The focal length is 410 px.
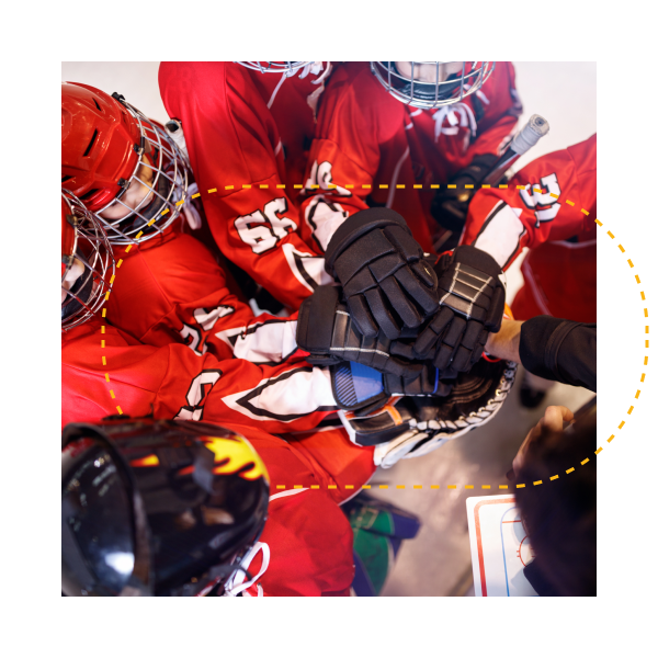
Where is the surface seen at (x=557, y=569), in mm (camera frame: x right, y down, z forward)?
(561, 591, 1017)

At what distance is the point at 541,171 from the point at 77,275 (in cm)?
127

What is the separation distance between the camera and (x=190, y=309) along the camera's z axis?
44.4 inches

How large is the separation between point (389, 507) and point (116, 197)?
106 cm

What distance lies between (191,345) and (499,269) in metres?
0.83

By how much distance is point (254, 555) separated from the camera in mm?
935

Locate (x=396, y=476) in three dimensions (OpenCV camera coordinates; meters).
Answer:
(0.19, 0.43, 1.20)

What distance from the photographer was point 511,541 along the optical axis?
1050 millimetres

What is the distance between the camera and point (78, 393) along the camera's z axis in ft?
2.86

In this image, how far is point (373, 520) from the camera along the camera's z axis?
115 cm

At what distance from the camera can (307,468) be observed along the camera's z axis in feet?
3.54

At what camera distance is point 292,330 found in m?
1.11

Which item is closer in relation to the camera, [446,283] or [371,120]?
[446,283]

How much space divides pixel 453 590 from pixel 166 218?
1195mm

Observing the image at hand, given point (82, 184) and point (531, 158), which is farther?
point (531, 158)

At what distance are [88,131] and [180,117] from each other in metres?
0.27

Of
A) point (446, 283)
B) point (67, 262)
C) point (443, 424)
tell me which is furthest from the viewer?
point (443, 424)

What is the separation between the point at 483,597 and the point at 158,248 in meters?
1.22

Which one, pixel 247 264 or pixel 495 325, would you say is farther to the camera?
pixel 247 264

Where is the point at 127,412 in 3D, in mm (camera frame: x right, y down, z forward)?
(-445, 185, 916)

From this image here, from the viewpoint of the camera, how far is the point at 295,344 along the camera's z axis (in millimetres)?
1113

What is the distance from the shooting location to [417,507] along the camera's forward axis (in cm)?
115

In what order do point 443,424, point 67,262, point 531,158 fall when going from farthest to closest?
point 531,158
point 443,424
point 67,262
